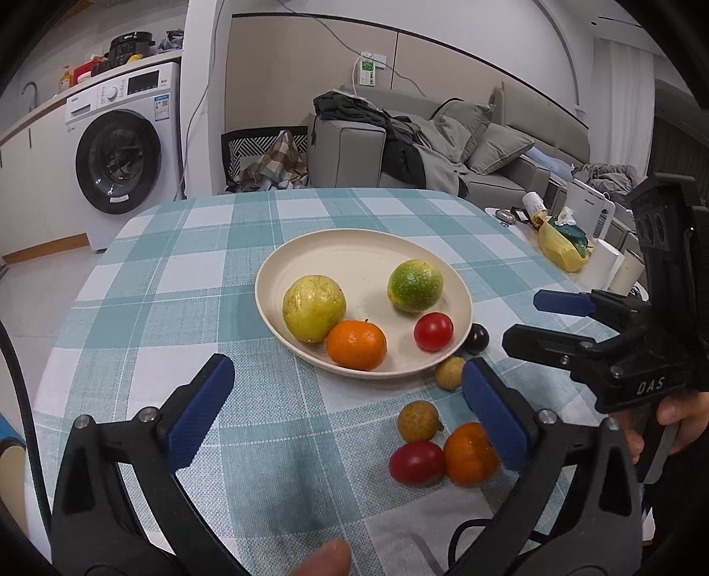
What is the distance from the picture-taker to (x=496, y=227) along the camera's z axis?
1.519ft

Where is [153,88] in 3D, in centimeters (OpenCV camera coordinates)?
(-76.2, -74.4, 66.6)

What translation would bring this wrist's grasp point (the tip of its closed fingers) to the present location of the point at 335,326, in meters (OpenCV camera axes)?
(-0.007, -0.002, 0.048)

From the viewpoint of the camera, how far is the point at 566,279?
13.46 inches

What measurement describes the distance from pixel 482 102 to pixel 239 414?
2299 mm

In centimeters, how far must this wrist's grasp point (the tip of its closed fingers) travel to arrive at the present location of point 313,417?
6.9

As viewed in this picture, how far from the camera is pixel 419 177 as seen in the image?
3.394 feet

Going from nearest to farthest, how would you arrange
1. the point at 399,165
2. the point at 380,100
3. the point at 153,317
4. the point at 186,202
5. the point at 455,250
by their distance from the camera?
1. the point at 153,317
2. the point at 455,250
3. the point at 186,202
4. the point at 399,165
5. the point at 380,100

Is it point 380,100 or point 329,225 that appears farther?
point 380,100

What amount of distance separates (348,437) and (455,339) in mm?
115

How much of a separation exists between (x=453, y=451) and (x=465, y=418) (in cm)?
5.2

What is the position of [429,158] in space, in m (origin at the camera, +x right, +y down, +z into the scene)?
(0.352, -0.508, 1.051)

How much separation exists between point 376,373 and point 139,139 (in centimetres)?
121.9

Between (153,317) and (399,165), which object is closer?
(153,317)

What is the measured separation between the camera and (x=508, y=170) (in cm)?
140.5

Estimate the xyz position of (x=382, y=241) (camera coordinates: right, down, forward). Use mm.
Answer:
(41, -42, 317)

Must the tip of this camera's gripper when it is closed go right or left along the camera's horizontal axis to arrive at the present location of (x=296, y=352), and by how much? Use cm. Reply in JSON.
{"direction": "left", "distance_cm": 3.3}

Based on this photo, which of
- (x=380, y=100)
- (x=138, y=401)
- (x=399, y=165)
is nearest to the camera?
(x=138, y=401)

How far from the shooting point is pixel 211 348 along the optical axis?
193mm

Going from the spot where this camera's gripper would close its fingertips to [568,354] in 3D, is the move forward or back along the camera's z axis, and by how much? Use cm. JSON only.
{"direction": "back", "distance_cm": 3.6}

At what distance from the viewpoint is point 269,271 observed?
248mm

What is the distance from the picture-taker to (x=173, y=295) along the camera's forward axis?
23.4 centimetres

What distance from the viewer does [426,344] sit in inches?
7.84

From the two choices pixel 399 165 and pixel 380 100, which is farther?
pixel 380 100

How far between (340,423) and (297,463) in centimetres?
4.0

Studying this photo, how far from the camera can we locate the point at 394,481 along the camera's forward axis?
12.8 centimetres

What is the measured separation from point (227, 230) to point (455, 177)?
1.04 meters
